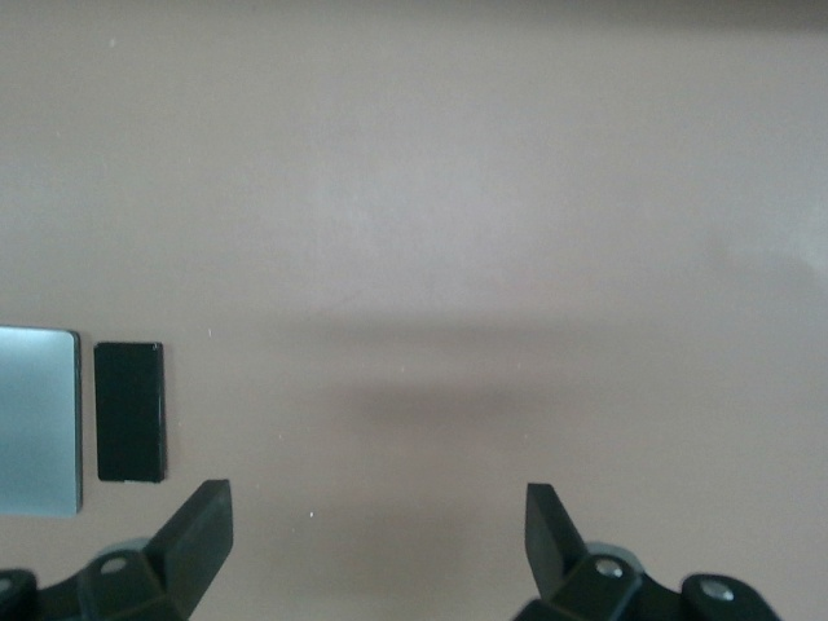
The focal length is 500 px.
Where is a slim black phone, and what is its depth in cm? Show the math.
Position in the image: (131, 426)
Edges: (128, 344), (132, 481)
Apparent span = √((132 - 128)² + (481 - 344)²) = 137 px
Real span ≈ 15.5 cm
Depth = focal length × real span / apparent span = 500 × 15.5 / 137 = 56.6 cm
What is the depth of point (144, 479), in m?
0.554
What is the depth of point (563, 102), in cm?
52.2
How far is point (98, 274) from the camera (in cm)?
53.8
